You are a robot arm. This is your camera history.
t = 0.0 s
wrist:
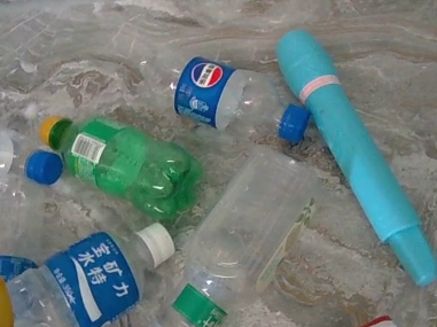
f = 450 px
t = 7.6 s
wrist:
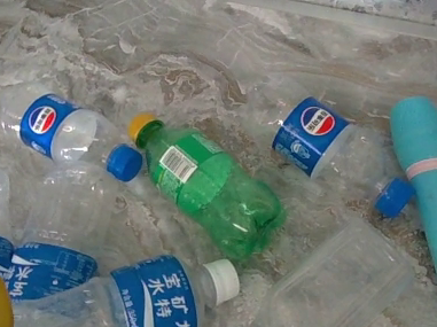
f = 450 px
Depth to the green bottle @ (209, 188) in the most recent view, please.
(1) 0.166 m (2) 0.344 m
2
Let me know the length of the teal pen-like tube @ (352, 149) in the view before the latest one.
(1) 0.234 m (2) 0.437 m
1
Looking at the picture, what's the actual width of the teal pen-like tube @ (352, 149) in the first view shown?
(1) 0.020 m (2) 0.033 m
2
